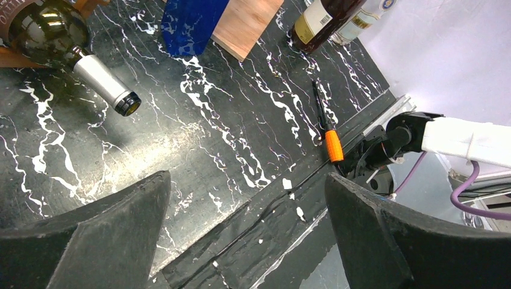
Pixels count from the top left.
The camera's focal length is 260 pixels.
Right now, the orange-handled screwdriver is three hundred ninety-one millimetres from the gripper tips.
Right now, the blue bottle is two hundred ninety-three millimetres from the gripper tips.
